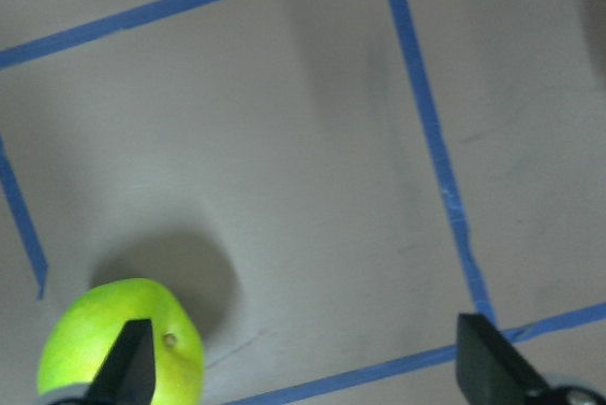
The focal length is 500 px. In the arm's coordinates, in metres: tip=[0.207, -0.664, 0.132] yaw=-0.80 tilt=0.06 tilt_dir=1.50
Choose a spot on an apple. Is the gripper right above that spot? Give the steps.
Apple: at (83, 337)
Where the gripper would land: (295, 232)
Offset right in the image ≈ -0.108 m
Offset up in the image ≈ -0.042 m
Image right, in the arm's axes = (cos(yaw), sin(yaw)) = (cos(-0.80), sin(-0.80)) = (0.697, -0.717)
Image up, in the arm's axes = (-sin(yaw), cos(yaw)) = (0.717, 0.697)
Move = offset right × image right + offset up × image up = -0.108 × (0.697, -0.717) + (-0.042) × (0.717, 0.697) = (-0.105, 0.048) m
Goal = tip + move = (0.207, -0.664) + (-0.105, 0.048) = (0.102, -0.616) m
Distance to move = √((-0.105)² + 0.048²) = 0.115 m
Lined up (within 0.02 m)? 0.115 ≥ 0.02, so no
